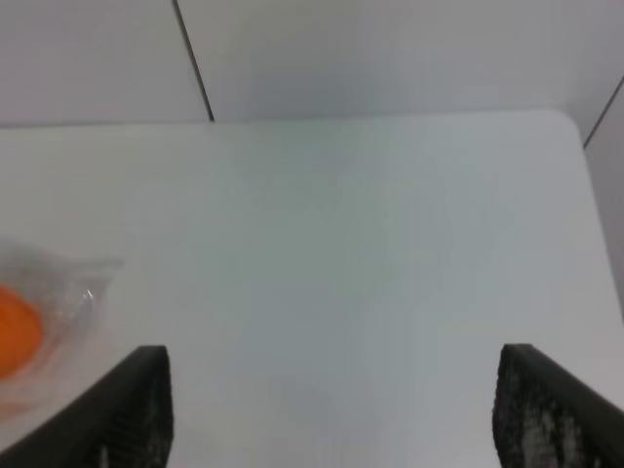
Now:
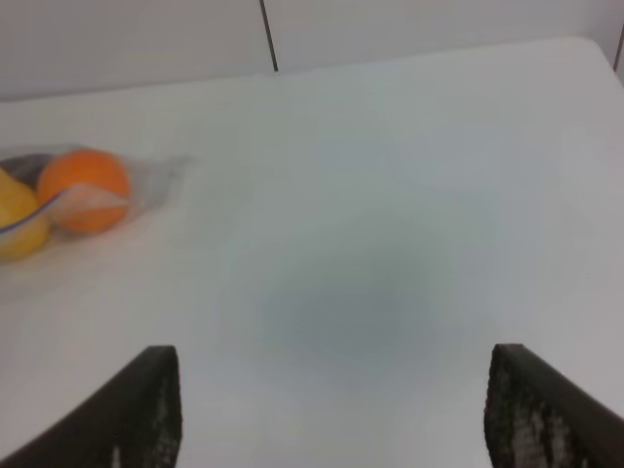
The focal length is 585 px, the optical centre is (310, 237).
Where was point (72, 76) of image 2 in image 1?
out of view
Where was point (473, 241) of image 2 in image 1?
[421, 440]
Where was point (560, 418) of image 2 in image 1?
on the gripper
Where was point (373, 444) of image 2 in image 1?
out of view
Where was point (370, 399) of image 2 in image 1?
out of view
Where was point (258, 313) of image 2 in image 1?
out of view
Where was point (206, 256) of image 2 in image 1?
hidden
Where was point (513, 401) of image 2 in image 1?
on the gripper
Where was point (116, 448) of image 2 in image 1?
on the gripper
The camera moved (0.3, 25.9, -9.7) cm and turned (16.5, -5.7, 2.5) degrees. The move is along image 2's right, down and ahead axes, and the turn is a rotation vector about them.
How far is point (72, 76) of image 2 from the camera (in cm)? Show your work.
In image 1: out of view, so can't triangulate
Estimated depth ≈ 70.1 cm
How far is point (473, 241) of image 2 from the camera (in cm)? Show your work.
In image 1: (421, 440)
Lens distortion: small
With the camera's turn undone = (421, 440) rotated by (-16.5, 5.7, -2.5) degrees = (521, 658)
Shift in y = 658 − 241 = 417 px
Pixels from centre = 658 − 237 = 421 px
Depth = (focal length × move down − pixels from centre × move ahead) ÷ shift = (585 × 25.9 − 421 × (-9.7)) ÷ 417 = (15151.5 − (-4083.7)) ÷ 417 = 19235.2 ÷ 417 = 46.1 cm
